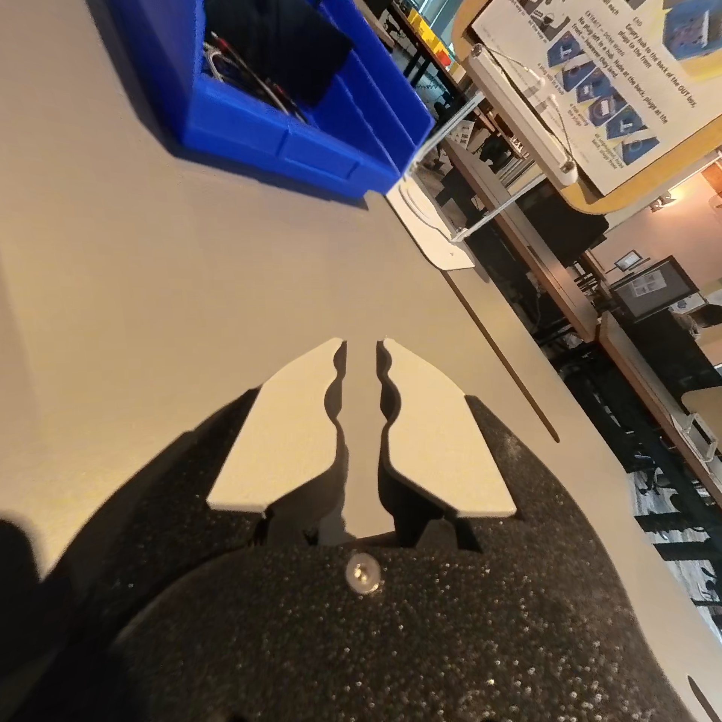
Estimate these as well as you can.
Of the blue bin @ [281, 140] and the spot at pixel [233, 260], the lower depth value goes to the spot at pixel [233, 260].
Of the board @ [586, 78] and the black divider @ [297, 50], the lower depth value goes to the black divider.
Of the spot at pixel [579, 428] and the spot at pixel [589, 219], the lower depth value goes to the spot at pixel [579, 428].
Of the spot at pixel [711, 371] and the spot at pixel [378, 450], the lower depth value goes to the spot at pixel [378, 450].
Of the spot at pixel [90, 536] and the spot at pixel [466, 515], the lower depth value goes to the spot at pixel [466, 515].
